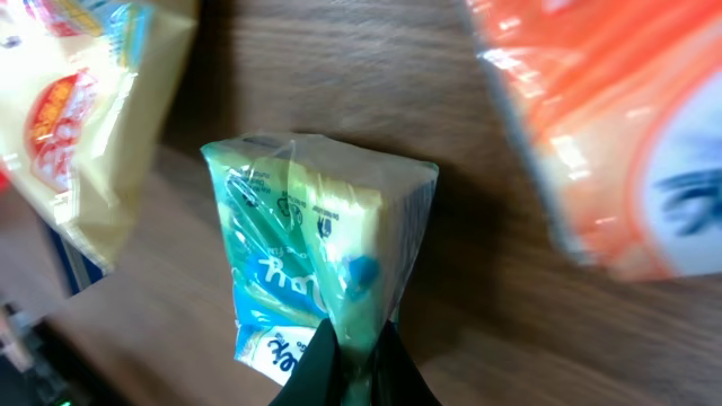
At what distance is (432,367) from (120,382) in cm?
34.5

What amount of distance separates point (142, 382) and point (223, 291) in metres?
0.20

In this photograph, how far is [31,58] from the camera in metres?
0.12

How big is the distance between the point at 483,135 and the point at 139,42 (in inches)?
3.62

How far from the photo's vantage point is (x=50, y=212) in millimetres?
121

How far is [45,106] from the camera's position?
4.78 inches

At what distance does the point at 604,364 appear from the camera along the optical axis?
8.0 cm

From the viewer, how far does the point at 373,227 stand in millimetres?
68

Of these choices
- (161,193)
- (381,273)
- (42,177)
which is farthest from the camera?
(161,193)

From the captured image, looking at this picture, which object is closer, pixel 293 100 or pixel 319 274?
pixel 319 274

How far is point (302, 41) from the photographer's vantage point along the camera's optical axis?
93 millimetres

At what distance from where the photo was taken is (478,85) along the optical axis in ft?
0.24

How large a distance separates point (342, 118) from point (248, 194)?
31 millimetres

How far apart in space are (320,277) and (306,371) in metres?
0.02

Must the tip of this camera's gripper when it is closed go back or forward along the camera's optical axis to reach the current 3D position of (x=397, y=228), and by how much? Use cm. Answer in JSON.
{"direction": "back", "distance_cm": 2.2}

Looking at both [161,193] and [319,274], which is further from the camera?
[161,193]

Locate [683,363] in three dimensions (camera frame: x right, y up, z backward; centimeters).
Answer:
(6.4, -3.2, -7.2)

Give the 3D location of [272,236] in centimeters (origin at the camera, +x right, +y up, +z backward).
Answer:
(-2.0, -0.8, -8.8)

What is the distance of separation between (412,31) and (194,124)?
3.45 inches

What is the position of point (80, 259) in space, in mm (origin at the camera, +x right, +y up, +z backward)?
(-91, -19, -119)

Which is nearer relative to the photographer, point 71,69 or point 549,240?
point 549,240

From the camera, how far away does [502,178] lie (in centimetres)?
7.8

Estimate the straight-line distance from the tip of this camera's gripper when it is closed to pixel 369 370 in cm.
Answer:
1.7

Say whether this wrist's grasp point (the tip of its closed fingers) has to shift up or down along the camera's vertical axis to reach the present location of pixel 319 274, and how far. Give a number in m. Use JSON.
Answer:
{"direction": "up", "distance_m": 0.019}

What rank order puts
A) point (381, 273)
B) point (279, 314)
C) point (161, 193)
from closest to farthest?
point (381, 273) → point (279, 314) → point (161, 193)

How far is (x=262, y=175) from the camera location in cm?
8.2

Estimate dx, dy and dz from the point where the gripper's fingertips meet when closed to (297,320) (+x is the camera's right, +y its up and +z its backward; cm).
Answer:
(-1.6, 0.3, -0.2)
